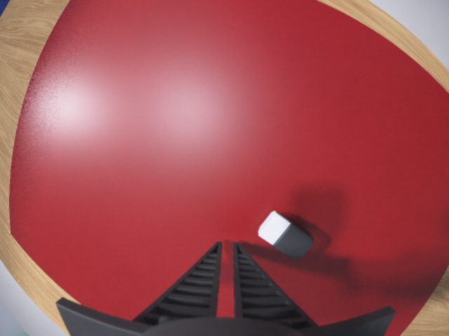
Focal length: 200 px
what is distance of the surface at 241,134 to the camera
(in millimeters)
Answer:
Somewhere near 157 millimeters.
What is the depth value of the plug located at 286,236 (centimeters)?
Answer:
Around 14.0 centimeters.
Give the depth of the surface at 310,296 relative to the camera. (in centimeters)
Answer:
The depth is 16.0 centimeters.
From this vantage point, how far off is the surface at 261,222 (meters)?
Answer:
About 0.160 meters.
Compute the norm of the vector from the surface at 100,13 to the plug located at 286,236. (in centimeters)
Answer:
Estimated: 30.5 centimeters.
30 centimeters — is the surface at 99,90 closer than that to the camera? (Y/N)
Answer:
Y
